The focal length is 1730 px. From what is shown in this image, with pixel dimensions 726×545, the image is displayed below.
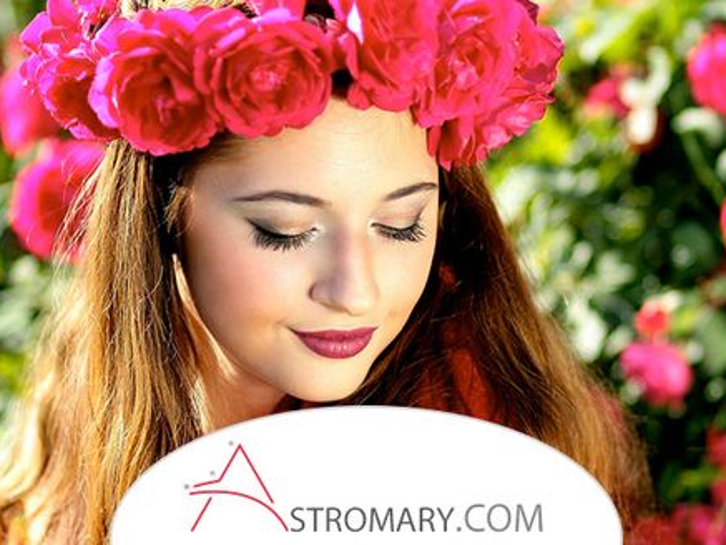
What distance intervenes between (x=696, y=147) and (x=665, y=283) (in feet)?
0.73

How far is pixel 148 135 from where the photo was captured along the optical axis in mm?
1386

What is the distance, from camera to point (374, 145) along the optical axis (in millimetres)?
1424

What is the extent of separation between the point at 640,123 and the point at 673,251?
0.62ft

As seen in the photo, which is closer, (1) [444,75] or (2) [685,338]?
(1) [444,75]

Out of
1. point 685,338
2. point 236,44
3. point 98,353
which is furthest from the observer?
point 685,338

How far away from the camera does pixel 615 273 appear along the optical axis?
7.82ft

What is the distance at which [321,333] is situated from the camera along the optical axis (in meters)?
1.44

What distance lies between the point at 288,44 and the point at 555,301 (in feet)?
3.56

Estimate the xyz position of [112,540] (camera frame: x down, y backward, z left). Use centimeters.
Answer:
(21, -137, 20)

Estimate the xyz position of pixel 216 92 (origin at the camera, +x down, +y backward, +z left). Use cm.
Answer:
(-14, -135, 11)

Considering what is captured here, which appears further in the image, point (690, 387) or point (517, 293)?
point (690, 387)

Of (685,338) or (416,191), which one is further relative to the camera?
(685,338)

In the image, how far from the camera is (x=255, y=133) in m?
1.37

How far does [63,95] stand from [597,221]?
3.70 ft

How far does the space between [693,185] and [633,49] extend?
0.22 meters

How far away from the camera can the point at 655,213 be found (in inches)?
95.4

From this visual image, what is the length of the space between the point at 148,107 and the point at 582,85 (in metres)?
1.38

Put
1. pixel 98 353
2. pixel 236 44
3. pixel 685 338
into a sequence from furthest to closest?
pixel 685 338
pixel 98 353
pixel 236 44

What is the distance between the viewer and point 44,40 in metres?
1.48

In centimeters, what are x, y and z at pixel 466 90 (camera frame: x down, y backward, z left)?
(-15, -141, -8)

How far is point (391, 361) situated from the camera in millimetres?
1614

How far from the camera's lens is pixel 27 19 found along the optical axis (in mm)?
3243
